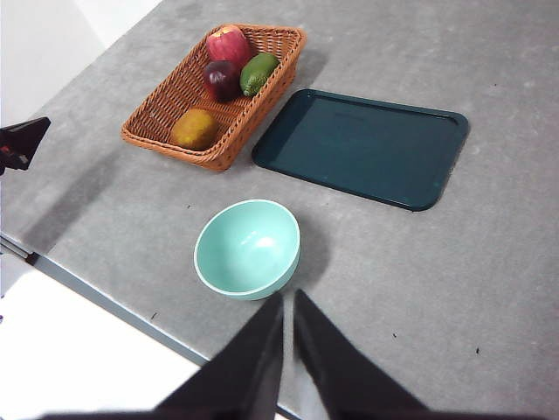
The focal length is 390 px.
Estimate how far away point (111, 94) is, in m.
0.78
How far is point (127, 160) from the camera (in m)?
0.65
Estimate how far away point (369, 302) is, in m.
0.41
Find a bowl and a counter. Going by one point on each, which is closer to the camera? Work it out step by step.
Bowl: pixel (246, 249), depth ≈ 48.2 cm
Counter: pixel (419, 263), depth ≈ 42.5 cm
Depths: 42.5 < 48.2
Closer: counter
